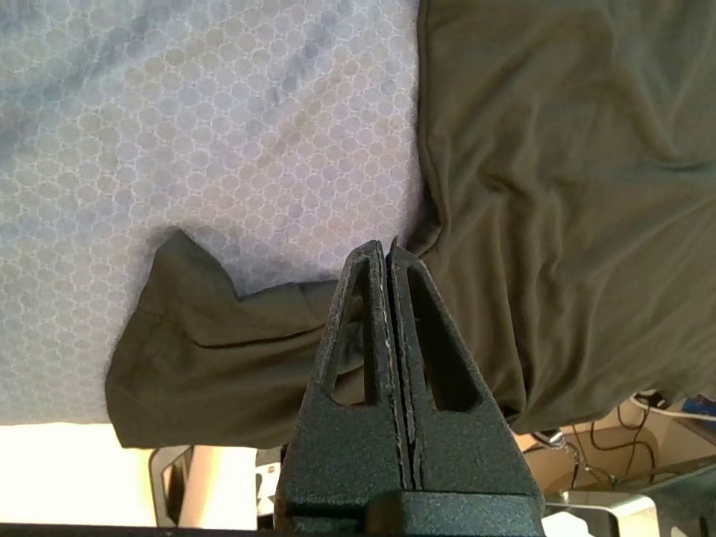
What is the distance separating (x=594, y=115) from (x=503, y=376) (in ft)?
0.525

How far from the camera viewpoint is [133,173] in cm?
18.2

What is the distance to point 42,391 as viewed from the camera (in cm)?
22.6

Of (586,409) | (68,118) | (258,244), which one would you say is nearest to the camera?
(68,118)

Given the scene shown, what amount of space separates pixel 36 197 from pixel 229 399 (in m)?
0.125

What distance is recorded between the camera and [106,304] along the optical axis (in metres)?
0.203

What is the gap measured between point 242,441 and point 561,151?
0.238 meters

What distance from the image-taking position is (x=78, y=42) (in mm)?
161

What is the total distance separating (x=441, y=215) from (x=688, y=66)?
0.169 m

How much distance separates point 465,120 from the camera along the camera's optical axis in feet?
0.755

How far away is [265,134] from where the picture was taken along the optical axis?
0.197m

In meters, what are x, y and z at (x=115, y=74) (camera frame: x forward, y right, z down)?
(0.167, -0.085, -0.068)

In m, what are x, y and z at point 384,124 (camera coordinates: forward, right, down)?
(0.218, 0.011, -0.064)

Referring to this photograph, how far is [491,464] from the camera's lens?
0.249 ft

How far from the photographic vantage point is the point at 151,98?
174 millimetres

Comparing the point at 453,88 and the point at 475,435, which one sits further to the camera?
the point at 453,88

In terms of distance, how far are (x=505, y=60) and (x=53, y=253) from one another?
212mm

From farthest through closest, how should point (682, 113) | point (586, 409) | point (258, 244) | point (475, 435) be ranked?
point (586, 409) > point (682, 113) > point (258, 244) > point (475, 435)

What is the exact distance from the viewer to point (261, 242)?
21.5 cm

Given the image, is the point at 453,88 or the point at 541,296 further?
the point at 541,296

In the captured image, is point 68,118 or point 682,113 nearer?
point 68,118

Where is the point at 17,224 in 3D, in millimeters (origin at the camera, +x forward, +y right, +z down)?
(179, -129, -17)

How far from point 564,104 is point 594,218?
0.069 metres
